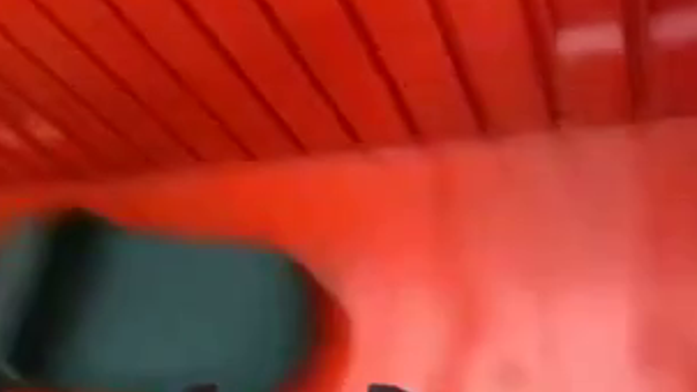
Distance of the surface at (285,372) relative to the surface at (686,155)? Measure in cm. Around 19.0 centimeters.
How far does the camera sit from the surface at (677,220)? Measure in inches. Around 12.8 inches.
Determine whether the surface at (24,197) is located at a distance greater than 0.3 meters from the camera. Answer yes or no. Yes.
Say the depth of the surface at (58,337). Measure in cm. Around 37.4 centimeters.
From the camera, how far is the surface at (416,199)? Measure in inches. Around 14.7 inches.
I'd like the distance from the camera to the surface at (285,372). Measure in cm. Around 32.8 centimeters.
